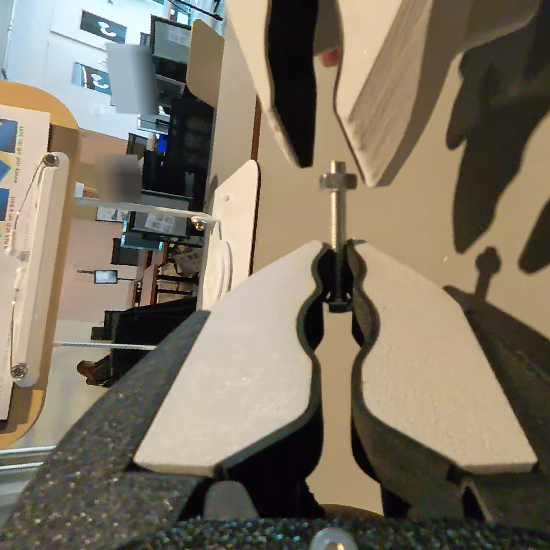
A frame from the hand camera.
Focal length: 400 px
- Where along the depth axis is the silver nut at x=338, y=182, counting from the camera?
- 4.4 in
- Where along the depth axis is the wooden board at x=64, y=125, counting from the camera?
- 17.1 in
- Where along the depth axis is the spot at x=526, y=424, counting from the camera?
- 2.5 in
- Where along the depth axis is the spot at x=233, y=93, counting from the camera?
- 19.6 in
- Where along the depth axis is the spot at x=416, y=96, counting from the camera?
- 3.2 in
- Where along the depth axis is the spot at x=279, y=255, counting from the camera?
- 12.1 in
